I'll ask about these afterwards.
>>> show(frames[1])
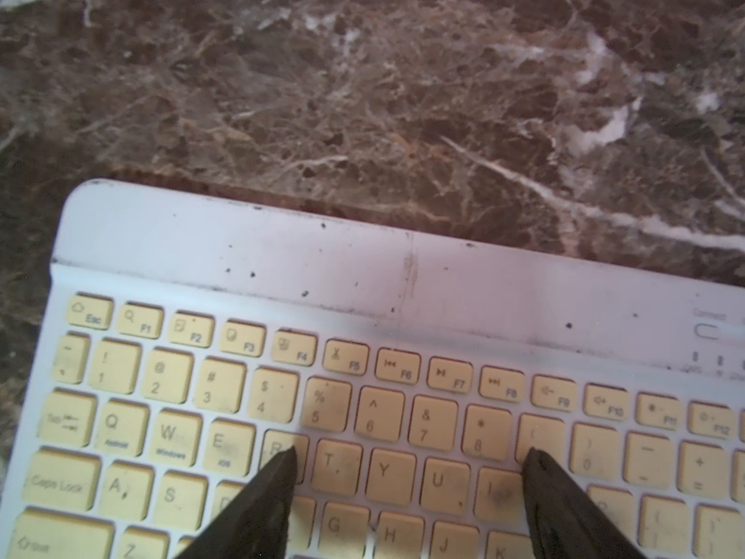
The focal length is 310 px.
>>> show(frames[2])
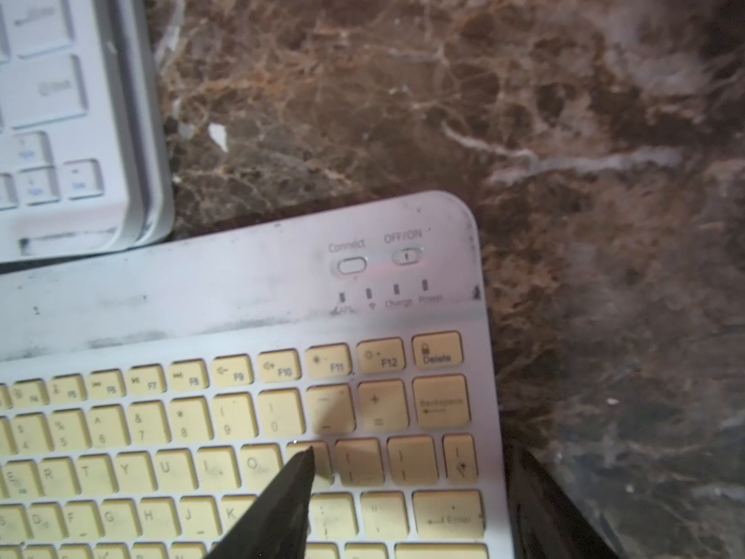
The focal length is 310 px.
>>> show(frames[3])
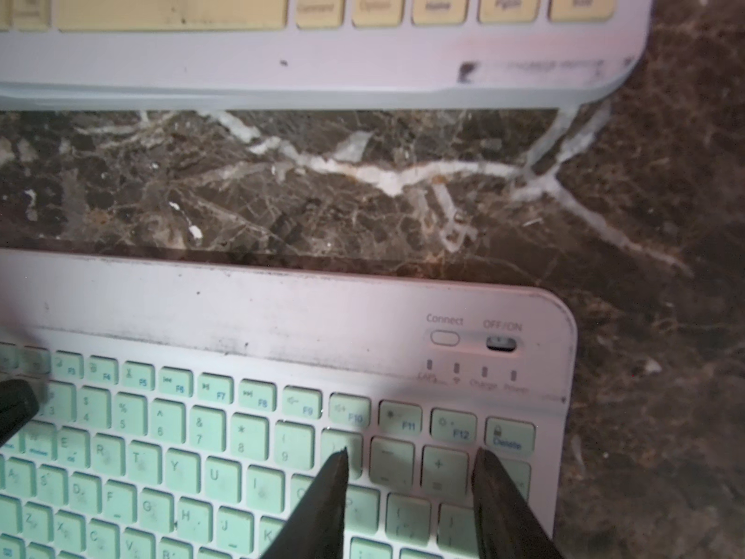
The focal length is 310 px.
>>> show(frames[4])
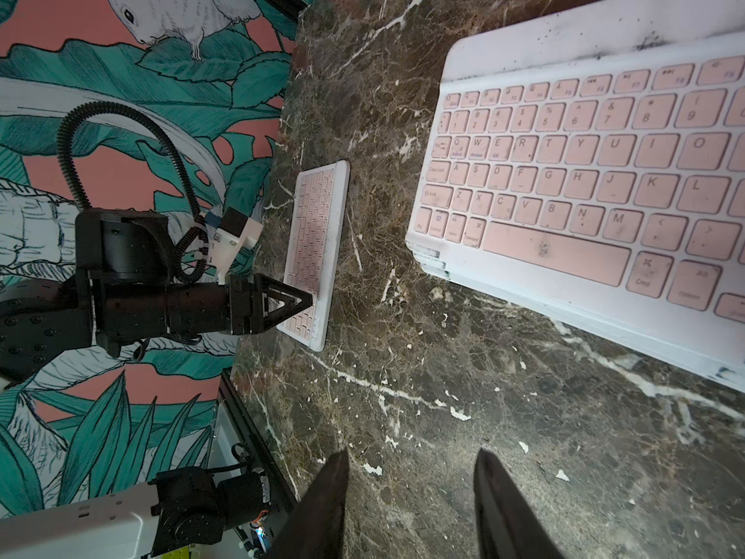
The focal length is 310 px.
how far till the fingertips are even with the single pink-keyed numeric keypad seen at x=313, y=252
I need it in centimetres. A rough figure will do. 36
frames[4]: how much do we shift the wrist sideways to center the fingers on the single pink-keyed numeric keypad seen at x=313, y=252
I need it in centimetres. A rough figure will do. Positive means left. +14
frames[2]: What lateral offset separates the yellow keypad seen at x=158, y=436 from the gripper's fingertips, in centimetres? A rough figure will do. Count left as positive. +9
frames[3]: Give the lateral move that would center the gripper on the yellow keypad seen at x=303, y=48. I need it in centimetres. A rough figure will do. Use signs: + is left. +3
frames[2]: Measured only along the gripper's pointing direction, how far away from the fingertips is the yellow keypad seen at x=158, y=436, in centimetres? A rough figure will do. 1
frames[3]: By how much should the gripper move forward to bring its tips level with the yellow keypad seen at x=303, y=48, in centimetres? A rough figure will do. 5
